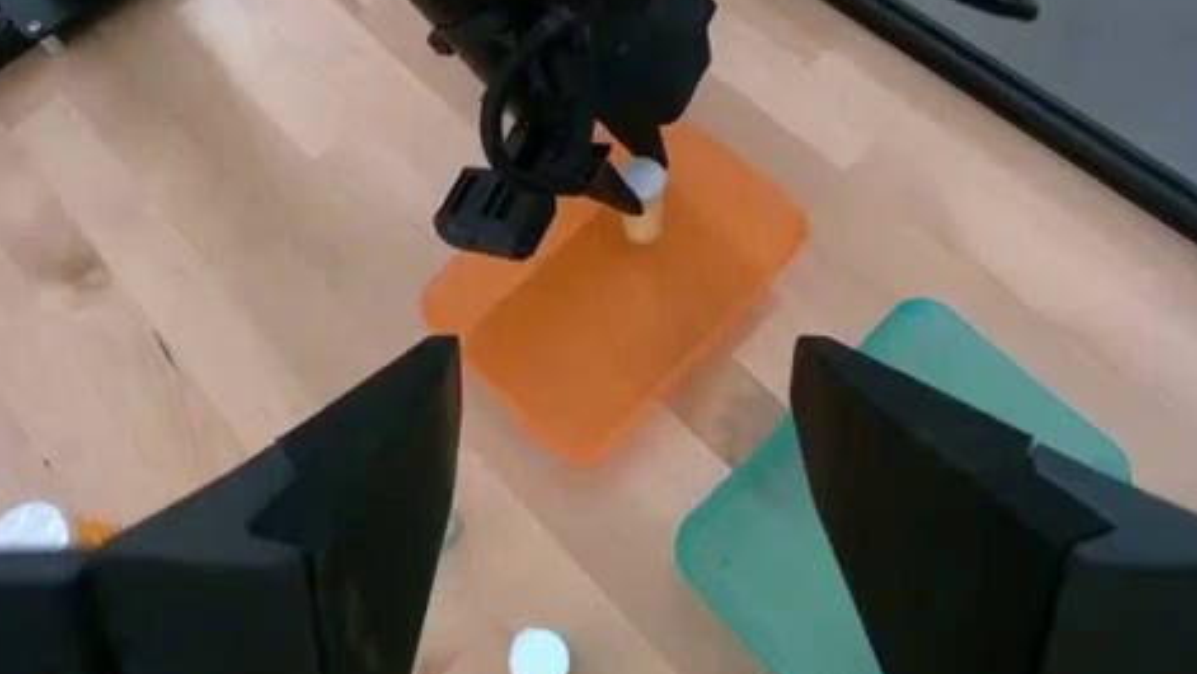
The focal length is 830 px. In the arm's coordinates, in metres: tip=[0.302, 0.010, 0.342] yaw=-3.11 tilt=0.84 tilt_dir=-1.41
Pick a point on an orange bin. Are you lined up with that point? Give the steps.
Orange bin: at (588, 324)
Where the gripper would land if lowered straight down: (688, 580)
Error right in the picture ≈ -0.051 m
Error up in the picture ≈ 0.142 m
Picture right, in the arm's axes = (cos(yaw), sin(yaw)) = (cos(-3.11), sin(-3.11)) = (-1.000, -0.032)
Picture up, in the arm's axes = (-sin(yaw), cos(yaw)) = (0.032, -1.000)
Move = error right × picture right + error up × picture up = -0.051 × (-1.000, -0.032) + 0.142 × (0.032, -1.000) = (0.056, -0.140) m
Goal = tip + move = (0.302, 0.010) + (0.056, -0.140) = (0.358, -0.130) m
Distance to move = √(0.056² + (-0.140)²) = 0.151 m
Lined up (within 0.02 m)? 0.151 ≥ 0.02, so no
